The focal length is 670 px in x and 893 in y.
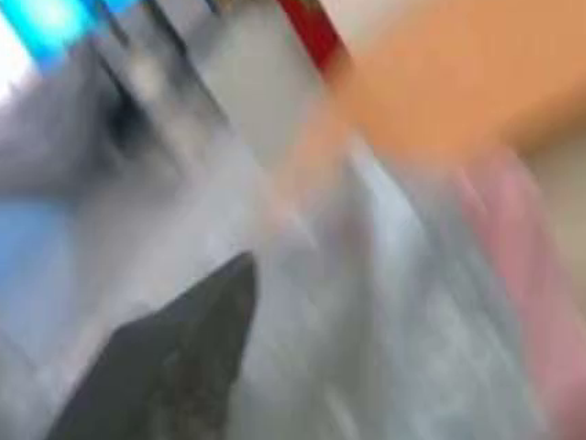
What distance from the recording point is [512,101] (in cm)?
39.8

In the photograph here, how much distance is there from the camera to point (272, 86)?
1207 mm

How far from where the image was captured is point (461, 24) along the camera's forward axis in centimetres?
57.1

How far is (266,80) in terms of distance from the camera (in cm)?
120.4

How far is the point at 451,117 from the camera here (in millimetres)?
452

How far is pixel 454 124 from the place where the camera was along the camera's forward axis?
17.40 inches

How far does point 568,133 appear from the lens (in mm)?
358

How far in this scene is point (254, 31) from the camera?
1167 mm
